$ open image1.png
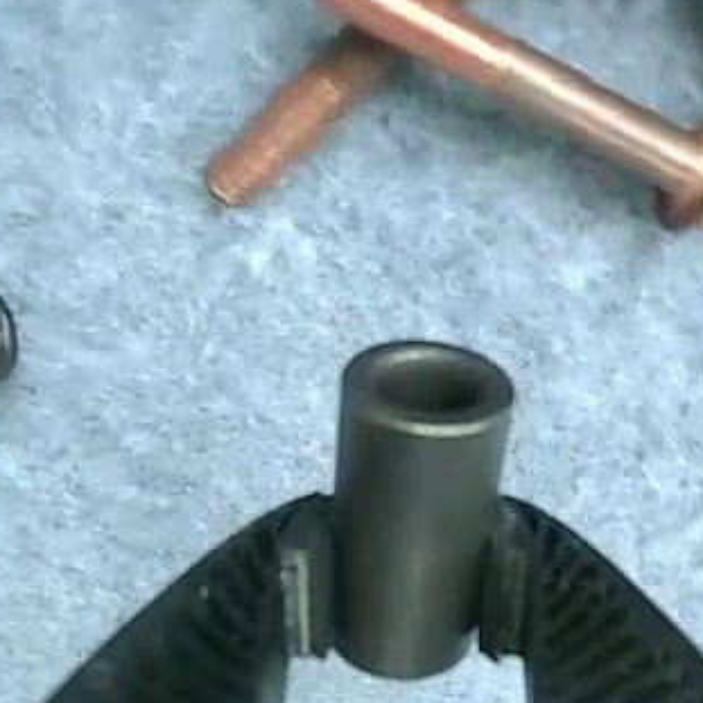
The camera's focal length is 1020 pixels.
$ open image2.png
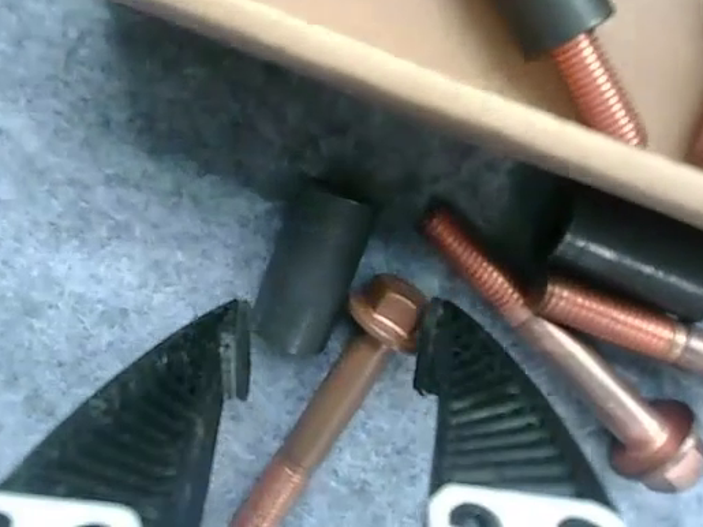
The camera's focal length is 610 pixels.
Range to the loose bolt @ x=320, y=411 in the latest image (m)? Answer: About 0.133 m.
